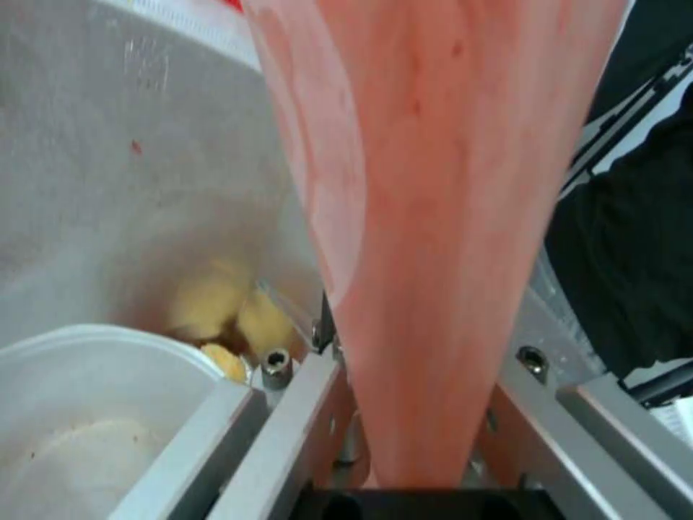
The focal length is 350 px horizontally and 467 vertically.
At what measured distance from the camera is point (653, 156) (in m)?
0.580

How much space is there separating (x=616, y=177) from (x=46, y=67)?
0.771m

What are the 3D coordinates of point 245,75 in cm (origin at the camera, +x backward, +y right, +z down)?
(-19.2, -5.6, -7.6)

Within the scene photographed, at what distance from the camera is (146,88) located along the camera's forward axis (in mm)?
184

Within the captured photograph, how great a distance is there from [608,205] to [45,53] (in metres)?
0.734

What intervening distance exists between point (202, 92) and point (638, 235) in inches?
25.70

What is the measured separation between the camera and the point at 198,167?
223 millimetres

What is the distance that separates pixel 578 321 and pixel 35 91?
2.238ft

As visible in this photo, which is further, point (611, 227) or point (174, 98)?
point (611, 227)

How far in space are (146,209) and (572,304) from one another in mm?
627

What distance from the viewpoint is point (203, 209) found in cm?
24.7

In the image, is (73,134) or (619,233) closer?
(73,134)

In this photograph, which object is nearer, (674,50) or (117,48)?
(117,48)

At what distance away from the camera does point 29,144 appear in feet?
0.558

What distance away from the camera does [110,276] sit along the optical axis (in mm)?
246

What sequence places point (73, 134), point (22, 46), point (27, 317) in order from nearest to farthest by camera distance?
point (22, 46)
point (73, 134)
point (27, 317)

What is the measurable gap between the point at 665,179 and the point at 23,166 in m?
0.760

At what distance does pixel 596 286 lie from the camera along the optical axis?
1.865 ft

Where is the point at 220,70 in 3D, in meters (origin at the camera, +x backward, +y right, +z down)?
(-0.188, -0.068, -0.076)

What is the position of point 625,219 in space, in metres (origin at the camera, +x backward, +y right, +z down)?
(-0.570, 0.457, -0.049)

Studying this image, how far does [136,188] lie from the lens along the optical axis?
0.213 metres

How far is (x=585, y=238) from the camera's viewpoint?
1.991ft

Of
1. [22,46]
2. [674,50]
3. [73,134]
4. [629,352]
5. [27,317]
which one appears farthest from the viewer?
[674,50]
